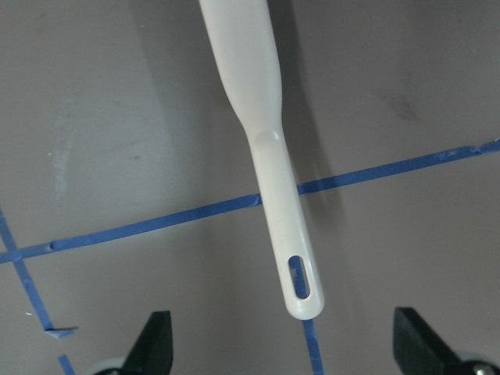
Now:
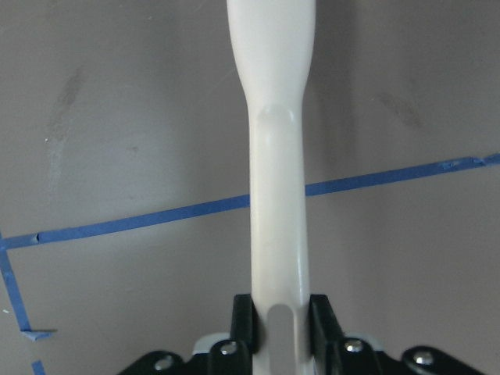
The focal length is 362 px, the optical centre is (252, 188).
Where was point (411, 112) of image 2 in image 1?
[406, 106]
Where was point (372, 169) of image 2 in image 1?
[369, 165]
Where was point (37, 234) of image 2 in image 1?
[51, 243]
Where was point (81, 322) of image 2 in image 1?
[100, 320]
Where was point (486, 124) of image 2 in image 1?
[482, 114]
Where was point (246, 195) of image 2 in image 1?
[246, 197]
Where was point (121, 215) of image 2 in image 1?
[128, 221]
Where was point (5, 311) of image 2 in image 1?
[27, 313]
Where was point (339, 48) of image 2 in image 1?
[332, 45]
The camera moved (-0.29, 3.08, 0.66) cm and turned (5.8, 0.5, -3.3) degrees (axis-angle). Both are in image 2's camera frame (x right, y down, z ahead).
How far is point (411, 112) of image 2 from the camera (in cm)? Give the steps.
In image 1: (406, 106)
Lens distortion: small
Corrected for the turn = (406, 106) rotated by (-5.8, -0.5, 3.3) degrees = (403, 153)
Shift in y = 153 - 112 = 41 px
Pixels from centre = 153 - 188 = -35 px
Depth = (focal length * move down - pixels from centre * move ahead) / shift = (362 * 3.08 - (-35) * 0.66) / 41 = (1114.96 - (-23.1)) / 41 = 1138.06 / 41 = 27.8 cm
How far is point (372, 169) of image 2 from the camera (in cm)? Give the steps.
In image 1: (369, 165)
Lens distortion: small
Corrected for the turn = (369, 165) rotated by (-5.8, -0.5, 3.3) degrees = (366, 208)
Shift in y = 208 - 169 = 39 px
Pixels from centre = 208 - 188 = 20 px
Depth = (focal length * move down - pixels from centre * move ahead) / shift = (362 * 3.08 - 20 * 0.66) / 39 = (1114.96 - 13.2) / 39 = 1101.76 / 39 = 28.3 cm
